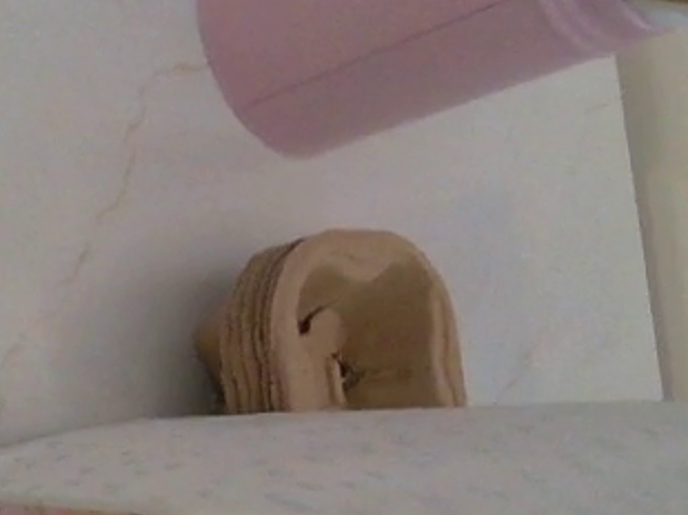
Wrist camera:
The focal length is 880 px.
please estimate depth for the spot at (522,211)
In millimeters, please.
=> About 560mm
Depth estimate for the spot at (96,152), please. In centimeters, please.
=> About 31.5cm
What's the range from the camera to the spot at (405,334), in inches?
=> About 13.2in
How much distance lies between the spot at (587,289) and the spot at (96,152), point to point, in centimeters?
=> About 39.8cm
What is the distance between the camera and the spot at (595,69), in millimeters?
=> About 682mm
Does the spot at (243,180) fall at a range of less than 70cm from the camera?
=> Yes
